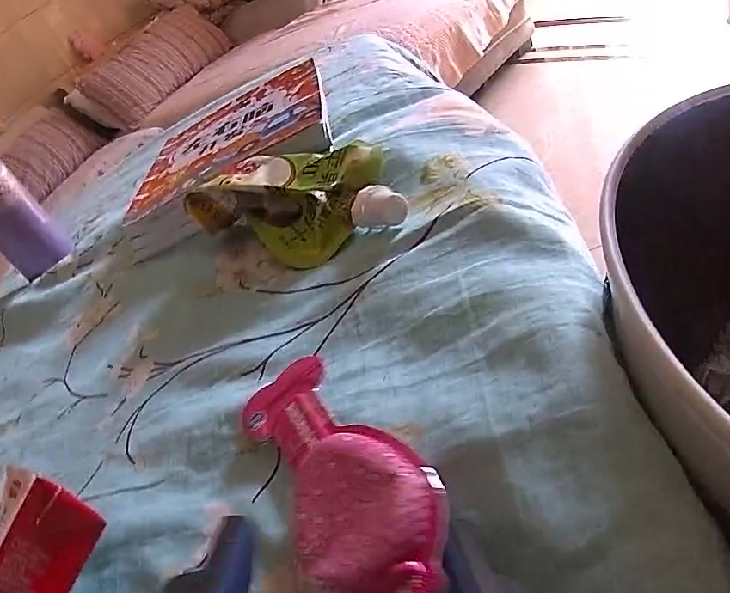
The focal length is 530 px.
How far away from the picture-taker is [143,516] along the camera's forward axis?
0.176 m

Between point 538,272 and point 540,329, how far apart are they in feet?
0.097

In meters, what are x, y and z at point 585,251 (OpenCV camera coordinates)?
(0.080, -0.019, 0.183)

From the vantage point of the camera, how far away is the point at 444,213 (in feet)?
0.703

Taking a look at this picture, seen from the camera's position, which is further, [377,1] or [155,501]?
[377,1]

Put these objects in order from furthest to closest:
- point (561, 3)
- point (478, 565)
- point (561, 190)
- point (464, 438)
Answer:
point (561, 3), point (561, 190), point (464, 438), point (478, 565)

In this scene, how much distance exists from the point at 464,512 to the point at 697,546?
0.190ft

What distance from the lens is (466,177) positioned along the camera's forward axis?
230 millimetres

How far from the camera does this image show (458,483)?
0.127 m

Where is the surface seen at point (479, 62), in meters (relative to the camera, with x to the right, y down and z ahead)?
(0.347, -0.726, 1.485)

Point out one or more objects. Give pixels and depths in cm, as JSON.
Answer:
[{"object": "pink pouch", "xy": [354, 522], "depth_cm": 10.1}]

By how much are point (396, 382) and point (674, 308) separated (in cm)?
11.7

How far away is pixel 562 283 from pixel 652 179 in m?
0.060

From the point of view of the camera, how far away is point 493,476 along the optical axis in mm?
122

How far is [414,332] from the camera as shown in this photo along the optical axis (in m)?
0.179

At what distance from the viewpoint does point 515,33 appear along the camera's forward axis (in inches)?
65.80

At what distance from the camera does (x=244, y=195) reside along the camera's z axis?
0.914 feet

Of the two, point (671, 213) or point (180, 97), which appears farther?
point (180, 97)
